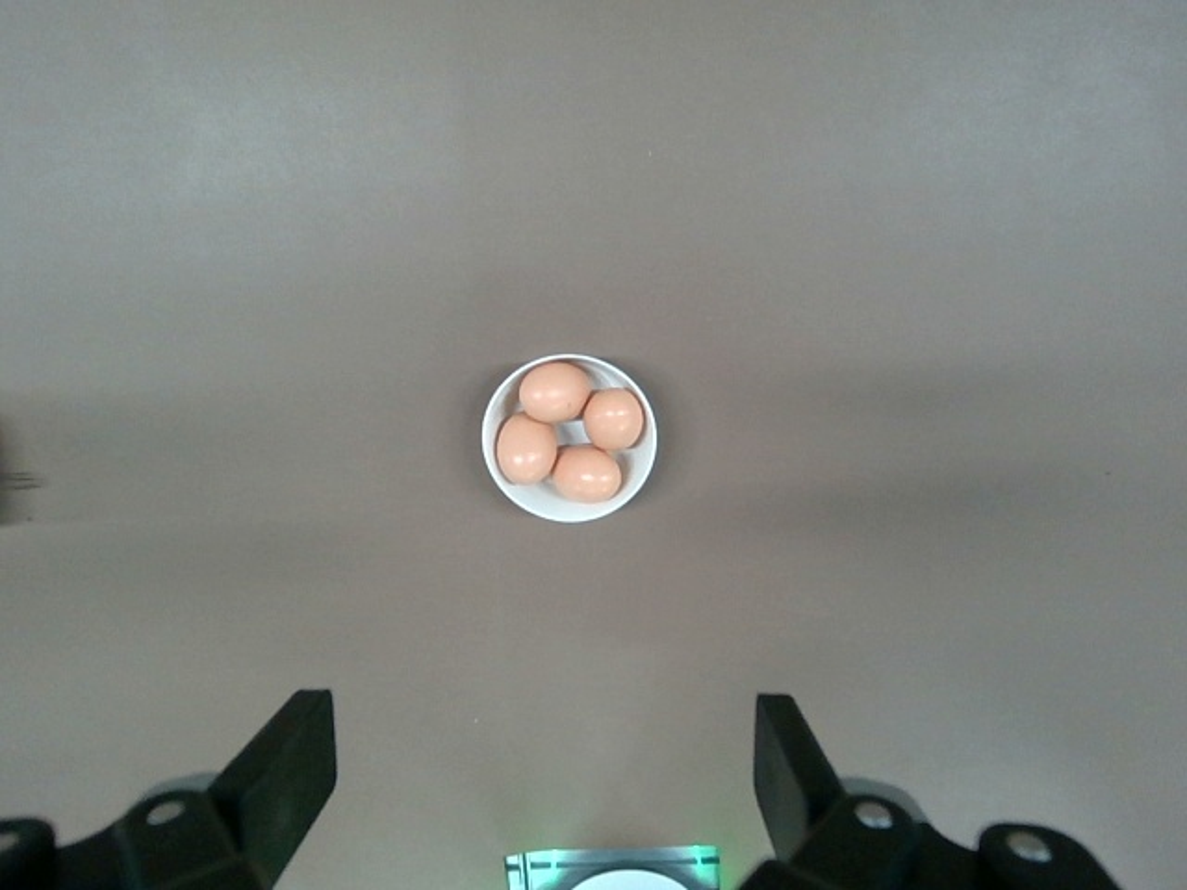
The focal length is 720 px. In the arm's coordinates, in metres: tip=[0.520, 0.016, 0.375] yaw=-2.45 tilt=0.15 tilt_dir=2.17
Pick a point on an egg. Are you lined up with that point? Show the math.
Egg: pixel (553, 390)
Spot straight below the gripper: (583, 405)
Gap right in the picture ≈ -0.020 m
Gap up in the picture ≈ 0.012 m
Picture right, in the arm's axes = (cos(yaw), sin(yaw)) = (cos(-2.45), sin(-2.45)) = (-0.770, -0.638)
Picture up, in the arm's axes = (-sin(yaw), cos(yaw)) = (0.638, -0.770)
Move = gap right · picture right + gap up · picture up = -0.020 · (-0.770, -0.638) + 0.012 · (0.638, -0.770) = (0.023, 0.004) m
Goal = tip + move = (0.520, 0.016) + (0.023, 0.004) = (0.543, 0.020) m
Distance to move = √(0.023² + 0.004²) = 0.023 m
Lined up (within 0.02 m)? 0.023 ≥ 0.02, so no
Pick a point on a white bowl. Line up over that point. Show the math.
White bowl: pixel (538, 499)
Spot straight below the gripper: (583, 405)
Gap right in the picture ≈ -0.033 m
Gap up in the picture ≈ -0.068 m
Picture right, in the arm's axes = (cos(yaw), sin(yaw)) = (cos(-2.45), sin(-2.45)) = (-0.770, -0.638)
Picture up, in the arm's axes = (-sin(yaw), cos(yaw)) = (0.638, -0.770)
Move = gap right · picture right + gap up · picture up = -0.033 · (-0.770, -0.638) + (-0.068) · (0.638, -0.770) = (-0.018, 0.073) m
Goal = tip + move = (0.520, 0.016) + (-0.018, 0.073) = (0.502, 0.089) m
Distance to move = √((-0.018)² + 0.073²) = 0.075 m
Lined up already (within 0.02 m)? 0.075 ≥ 0.02, so no
